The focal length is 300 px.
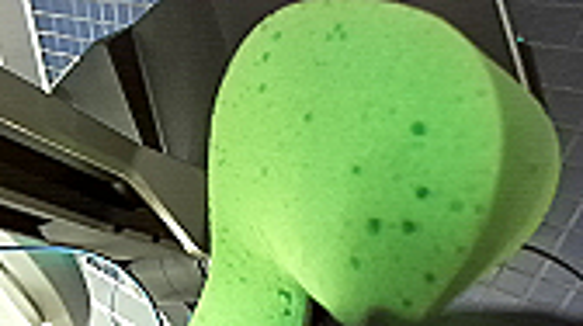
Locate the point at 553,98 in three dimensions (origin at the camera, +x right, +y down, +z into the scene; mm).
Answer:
(370, -92, 411)

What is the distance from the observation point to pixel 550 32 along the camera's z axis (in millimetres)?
386

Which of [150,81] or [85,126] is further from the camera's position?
[150,81]

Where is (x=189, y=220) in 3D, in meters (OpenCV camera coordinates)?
(-0.080, 0.046, 0.258)

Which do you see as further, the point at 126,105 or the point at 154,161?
the point at 126,105

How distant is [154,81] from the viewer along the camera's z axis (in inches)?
17.48

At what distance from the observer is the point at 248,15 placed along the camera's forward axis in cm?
31.1

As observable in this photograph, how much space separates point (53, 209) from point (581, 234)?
2.181 feet

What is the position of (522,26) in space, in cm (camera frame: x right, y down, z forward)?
(31.5, -18.5, 39.6)

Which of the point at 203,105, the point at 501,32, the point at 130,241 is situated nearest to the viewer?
the point at 501,32

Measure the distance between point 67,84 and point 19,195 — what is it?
370mm

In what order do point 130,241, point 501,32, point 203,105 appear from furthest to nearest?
1. point 203,105
2. point 130,241
3. point 501,32

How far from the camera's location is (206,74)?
0.396 meters

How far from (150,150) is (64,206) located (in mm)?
74

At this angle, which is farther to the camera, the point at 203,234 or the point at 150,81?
the point at 150,81

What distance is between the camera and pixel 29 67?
3.111 ft

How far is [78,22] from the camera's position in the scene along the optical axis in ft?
2.668

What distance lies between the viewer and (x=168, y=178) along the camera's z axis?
0.843 ft

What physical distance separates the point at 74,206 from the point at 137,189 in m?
0.044

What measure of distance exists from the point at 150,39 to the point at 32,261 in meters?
0.442

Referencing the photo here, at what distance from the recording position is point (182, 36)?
40.5 centimetres

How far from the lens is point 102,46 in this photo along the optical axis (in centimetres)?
42.2

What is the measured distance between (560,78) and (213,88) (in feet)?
1.507
